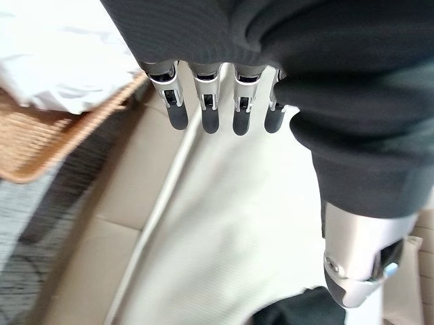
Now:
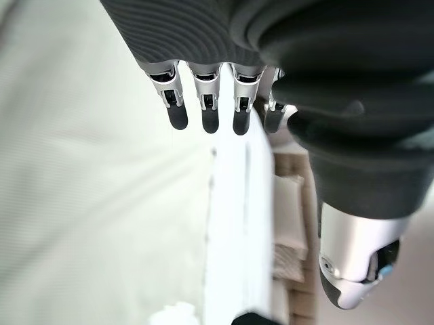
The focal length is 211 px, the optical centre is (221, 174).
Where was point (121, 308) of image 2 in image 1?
out of view
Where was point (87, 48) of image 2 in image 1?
hidden
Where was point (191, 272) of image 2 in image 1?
out of view
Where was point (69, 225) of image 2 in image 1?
[258, 284]
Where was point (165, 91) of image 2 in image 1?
on the gripper
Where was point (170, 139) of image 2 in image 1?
hidden
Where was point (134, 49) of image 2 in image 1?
on the gripper
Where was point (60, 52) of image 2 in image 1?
[257, 133]
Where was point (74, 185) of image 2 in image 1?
[262, 247]
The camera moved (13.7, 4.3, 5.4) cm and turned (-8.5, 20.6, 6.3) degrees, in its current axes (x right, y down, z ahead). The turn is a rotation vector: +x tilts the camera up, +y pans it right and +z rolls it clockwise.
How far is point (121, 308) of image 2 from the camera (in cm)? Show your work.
In image 1: out of view, so can't triangulate
Estimated depth ≈ 30.9 cm
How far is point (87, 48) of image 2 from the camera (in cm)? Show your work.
In image 1: hidden, so can't triangulate
Estimated depth ≈ 30.0 cm
